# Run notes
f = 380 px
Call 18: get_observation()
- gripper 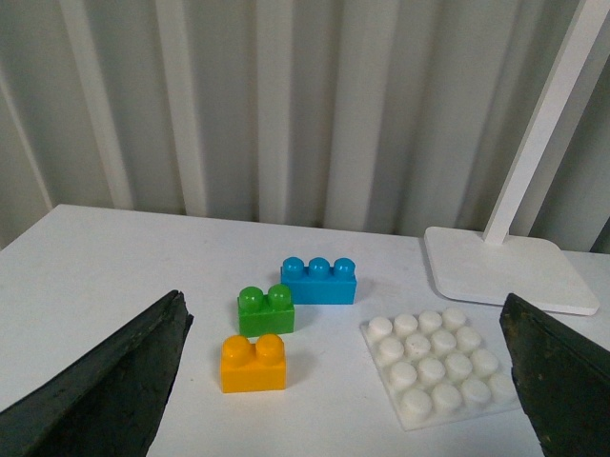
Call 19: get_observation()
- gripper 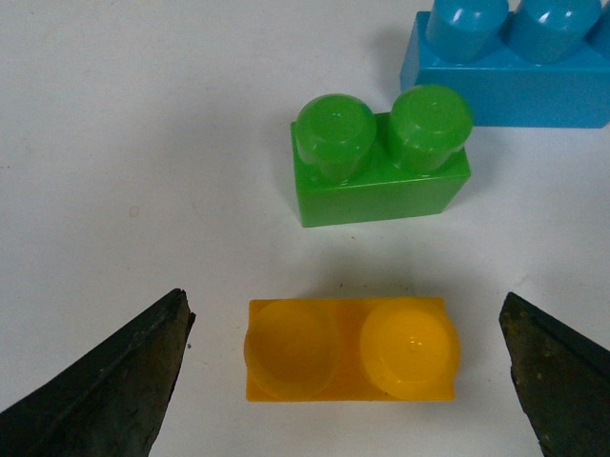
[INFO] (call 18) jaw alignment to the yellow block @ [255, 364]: Left by 6 cm, then down by 23 cm.
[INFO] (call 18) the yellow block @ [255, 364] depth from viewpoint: 37 cm.
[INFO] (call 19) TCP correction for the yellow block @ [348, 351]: Right by 0 cm, then down by 2 cm.
